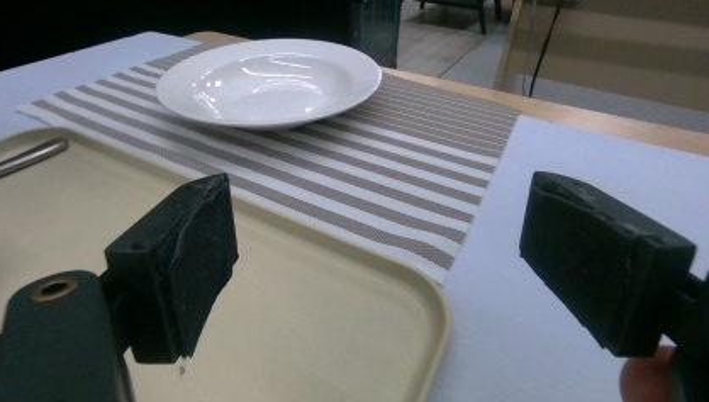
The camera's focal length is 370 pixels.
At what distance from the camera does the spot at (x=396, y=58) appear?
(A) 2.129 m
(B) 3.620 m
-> (A) 2.129 m
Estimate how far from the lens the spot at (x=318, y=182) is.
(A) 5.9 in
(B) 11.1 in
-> (B) 11.1 in
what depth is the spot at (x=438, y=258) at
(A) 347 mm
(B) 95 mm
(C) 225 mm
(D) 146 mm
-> (C) 225 mm
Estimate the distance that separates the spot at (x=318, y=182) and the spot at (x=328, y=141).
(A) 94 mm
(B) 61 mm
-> (B) 61 mm
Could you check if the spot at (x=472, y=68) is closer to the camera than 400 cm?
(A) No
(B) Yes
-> (B) Yes
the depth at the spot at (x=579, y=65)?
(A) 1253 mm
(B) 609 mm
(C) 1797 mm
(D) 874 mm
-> (A) 1253 mm
